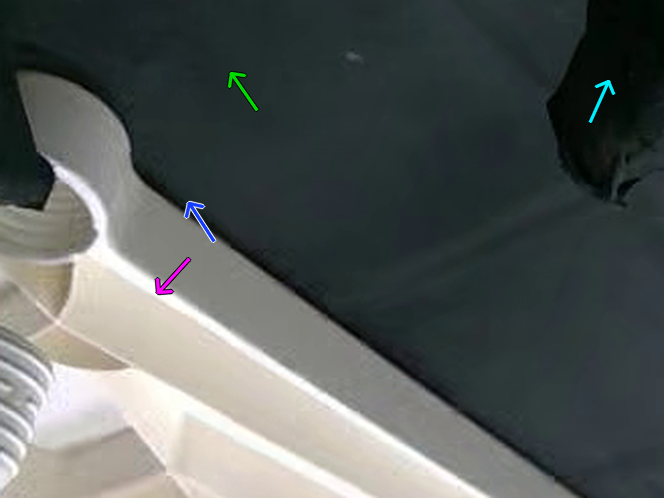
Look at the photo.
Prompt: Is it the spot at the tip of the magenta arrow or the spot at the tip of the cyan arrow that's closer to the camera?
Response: Closer: the spot at the tip of the cyan arrow

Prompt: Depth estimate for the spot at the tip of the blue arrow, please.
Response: The depth is 27.8 cm.

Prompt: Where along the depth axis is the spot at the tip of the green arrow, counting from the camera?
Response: Maybe 23.4 cm.

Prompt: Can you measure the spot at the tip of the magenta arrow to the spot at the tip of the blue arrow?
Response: Approximately 3.4 cm.

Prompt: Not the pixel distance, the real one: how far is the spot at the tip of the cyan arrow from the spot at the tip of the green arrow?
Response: Roughly 16.2 cm in a straight line.

